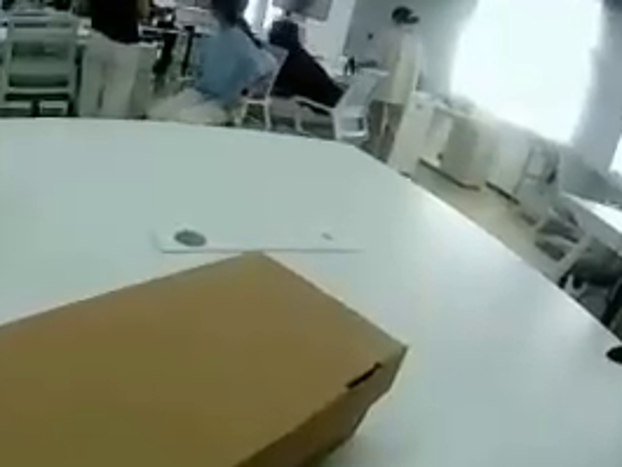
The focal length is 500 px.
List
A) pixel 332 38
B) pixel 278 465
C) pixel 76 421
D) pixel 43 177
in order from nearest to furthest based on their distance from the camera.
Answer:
pixel 76 421 < pixel 278 465 < pixel 43 177 < pixel 332 38

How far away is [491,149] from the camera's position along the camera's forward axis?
14.732 feet

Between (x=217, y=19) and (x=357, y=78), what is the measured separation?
3.268 feet

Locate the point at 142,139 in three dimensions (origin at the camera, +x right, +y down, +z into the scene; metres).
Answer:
(-0.325, -0.191, 0.925)

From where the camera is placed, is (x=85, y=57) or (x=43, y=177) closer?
(x=43, y=177)

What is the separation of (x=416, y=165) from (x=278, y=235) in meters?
3.682

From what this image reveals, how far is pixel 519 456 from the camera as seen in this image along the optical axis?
0.410 metres

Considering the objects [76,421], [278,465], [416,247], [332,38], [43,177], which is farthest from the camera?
[332,38]

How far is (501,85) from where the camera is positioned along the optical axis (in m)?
4.561

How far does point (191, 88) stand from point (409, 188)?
1.843 meters

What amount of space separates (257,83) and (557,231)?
1732 mm

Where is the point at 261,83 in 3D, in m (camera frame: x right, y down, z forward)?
(-0.242, -0.823, 2.615)

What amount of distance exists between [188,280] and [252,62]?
234.0cm

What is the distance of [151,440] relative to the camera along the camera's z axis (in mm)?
206

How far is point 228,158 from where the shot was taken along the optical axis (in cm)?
94.8

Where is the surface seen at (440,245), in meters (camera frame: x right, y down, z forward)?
(0.227, 0.016, 0.849)

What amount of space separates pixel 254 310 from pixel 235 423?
0.106m

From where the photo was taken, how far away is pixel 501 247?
0.958 meters

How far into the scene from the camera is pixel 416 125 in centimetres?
380.0

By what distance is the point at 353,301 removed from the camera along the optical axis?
1.897ft

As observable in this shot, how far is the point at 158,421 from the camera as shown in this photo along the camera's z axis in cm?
21.8

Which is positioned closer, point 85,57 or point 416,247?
point 416,247
